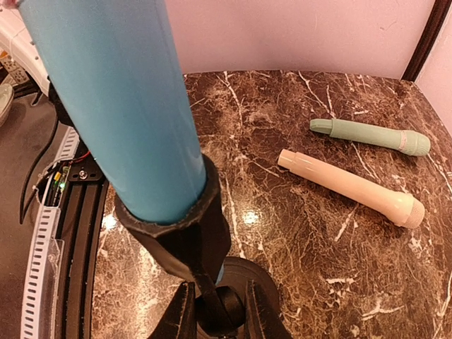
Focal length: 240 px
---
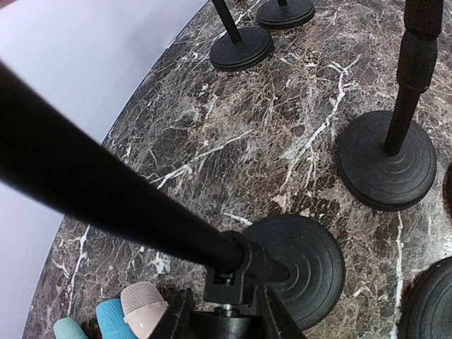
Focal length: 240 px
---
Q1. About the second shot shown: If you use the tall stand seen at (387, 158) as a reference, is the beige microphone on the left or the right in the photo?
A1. left

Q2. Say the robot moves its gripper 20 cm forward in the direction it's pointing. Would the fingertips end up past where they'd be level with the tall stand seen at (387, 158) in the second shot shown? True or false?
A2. true

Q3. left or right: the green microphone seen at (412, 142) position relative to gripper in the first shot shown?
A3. right

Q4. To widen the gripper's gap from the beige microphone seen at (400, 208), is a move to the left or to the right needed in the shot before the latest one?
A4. left

